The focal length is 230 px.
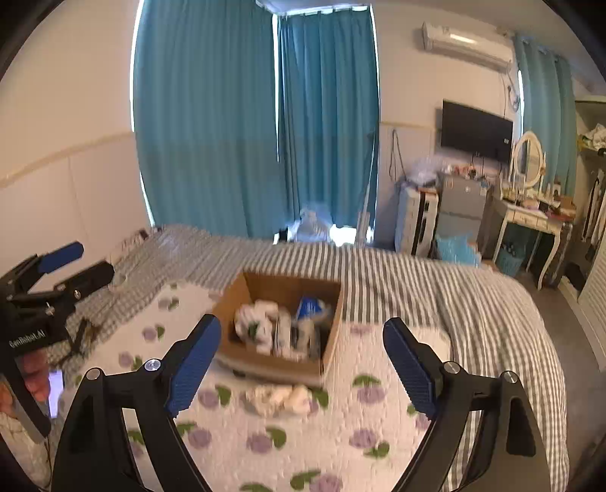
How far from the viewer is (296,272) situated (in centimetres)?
63.0

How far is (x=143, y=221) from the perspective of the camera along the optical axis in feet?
2.84

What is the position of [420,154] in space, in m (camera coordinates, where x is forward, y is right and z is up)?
(1.737, 1.042, 0.875)

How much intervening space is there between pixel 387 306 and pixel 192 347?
1.634 feet

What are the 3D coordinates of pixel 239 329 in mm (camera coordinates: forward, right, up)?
(424, -123, -146)

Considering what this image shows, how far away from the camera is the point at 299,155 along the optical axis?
7.114ft

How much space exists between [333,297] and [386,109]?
76.54 inches

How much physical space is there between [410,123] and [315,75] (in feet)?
3.27

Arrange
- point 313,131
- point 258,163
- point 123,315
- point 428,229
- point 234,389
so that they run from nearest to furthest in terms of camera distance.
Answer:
point 234,389 → point 123,315 → point 428,229 → point 258,163 → point 313,131

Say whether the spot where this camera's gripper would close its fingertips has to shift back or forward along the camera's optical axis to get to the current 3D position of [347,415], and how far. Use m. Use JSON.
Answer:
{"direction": "forward", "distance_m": 0.186}

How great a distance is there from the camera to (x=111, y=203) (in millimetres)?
676

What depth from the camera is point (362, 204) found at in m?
2.17

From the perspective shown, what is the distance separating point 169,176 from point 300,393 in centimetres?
117.7

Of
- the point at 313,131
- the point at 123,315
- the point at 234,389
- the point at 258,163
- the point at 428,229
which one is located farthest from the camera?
the point at 313,131

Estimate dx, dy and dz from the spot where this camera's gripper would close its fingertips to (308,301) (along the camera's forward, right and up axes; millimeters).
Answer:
(321, 10, -57)

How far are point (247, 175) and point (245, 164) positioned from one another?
0.09 m

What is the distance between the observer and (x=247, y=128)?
155.1 cm

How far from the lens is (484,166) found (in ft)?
4.96

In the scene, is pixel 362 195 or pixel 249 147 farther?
pixel 362 195

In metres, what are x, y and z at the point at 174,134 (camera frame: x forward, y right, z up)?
(0.978, -0.679, 0.629)

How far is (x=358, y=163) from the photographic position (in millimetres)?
2053

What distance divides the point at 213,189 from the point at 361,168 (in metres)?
1.39

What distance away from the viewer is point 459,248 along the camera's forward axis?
51.75 inches

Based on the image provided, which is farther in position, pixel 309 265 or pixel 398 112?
pixel 398 112

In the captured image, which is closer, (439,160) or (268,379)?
(268,379)

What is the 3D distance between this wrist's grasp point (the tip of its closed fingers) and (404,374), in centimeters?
6.4

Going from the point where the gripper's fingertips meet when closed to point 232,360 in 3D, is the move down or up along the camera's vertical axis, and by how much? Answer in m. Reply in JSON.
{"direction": "down", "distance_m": 0.150}
